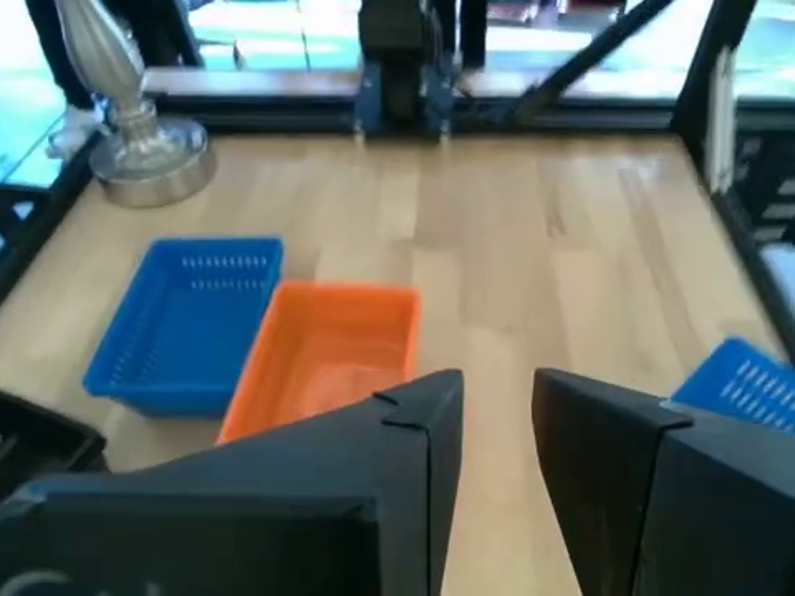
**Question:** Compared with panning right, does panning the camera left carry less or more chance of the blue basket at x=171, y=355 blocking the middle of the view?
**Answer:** More

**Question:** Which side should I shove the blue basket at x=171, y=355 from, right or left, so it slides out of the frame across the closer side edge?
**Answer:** Right

